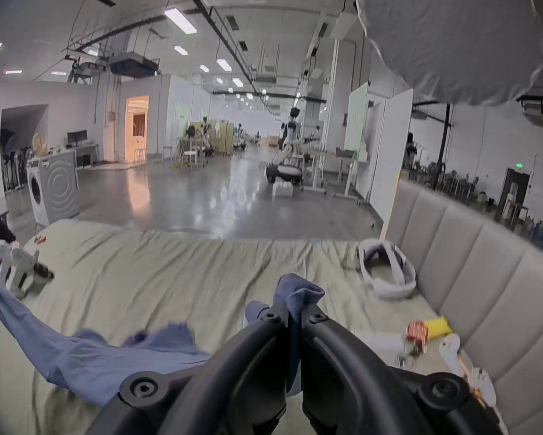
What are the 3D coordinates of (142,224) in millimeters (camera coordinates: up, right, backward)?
(-70, -1470, -2098)

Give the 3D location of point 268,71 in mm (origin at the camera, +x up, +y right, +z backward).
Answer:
(5064, -236, -6145)

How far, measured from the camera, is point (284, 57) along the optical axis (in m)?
5.609

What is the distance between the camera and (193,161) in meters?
5.401

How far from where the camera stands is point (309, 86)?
5891mm

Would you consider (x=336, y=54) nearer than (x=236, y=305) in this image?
No

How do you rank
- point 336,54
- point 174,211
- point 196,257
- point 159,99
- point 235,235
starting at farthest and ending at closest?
point 159,99 → point 336,54 → point 174,211 → point 235,235 → point 196,257

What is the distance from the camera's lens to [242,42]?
5262 mm

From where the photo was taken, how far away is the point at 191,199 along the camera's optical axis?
9.875ft

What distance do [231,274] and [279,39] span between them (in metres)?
7.146

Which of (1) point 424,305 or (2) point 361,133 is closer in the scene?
(1) point 424,305

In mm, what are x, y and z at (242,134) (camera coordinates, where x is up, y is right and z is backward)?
(2637, -958, -6332)

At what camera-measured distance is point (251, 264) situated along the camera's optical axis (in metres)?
0.749

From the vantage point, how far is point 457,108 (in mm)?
4687

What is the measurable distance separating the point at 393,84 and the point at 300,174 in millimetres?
4441

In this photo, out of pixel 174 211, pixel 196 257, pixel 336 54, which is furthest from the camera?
pixel 336 54

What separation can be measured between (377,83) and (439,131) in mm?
3221

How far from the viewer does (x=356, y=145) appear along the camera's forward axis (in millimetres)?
3313

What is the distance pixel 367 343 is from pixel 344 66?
6125 mm

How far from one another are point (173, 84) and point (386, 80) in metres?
6.613

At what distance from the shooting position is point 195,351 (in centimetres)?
39.7

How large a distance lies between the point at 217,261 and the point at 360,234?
6.185 ft

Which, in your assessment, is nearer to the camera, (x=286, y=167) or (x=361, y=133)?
(x=361, y=133)
